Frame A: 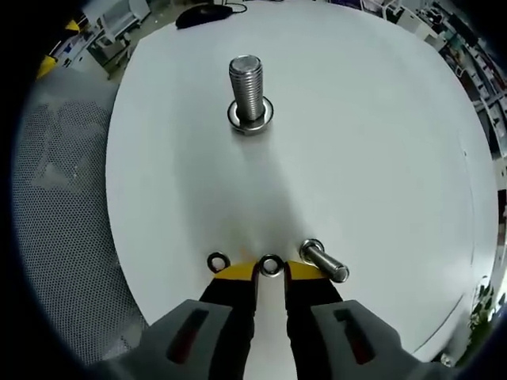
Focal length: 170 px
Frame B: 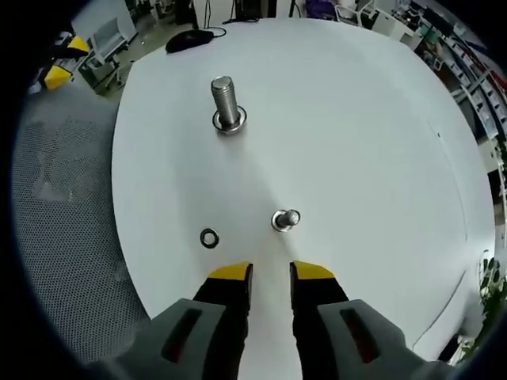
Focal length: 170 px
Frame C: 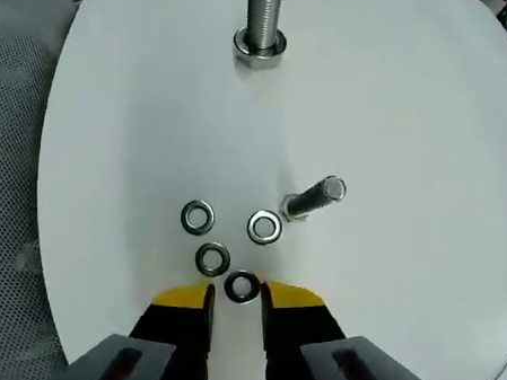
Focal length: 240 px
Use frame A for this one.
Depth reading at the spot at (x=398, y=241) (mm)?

Roughly 122 mm

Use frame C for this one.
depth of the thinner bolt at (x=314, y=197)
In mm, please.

Roughly 87 mm

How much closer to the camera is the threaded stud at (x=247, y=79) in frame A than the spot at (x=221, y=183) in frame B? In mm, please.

84 mm

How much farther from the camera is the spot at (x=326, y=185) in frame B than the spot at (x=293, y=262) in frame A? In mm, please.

59 mm

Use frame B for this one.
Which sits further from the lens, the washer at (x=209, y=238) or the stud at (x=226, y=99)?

The washer

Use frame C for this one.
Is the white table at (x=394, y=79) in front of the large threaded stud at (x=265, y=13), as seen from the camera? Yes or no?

No

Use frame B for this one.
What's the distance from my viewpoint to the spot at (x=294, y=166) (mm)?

Roughly 168 mm

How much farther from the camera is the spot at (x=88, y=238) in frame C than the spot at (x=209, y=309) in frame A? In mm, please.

69 mm

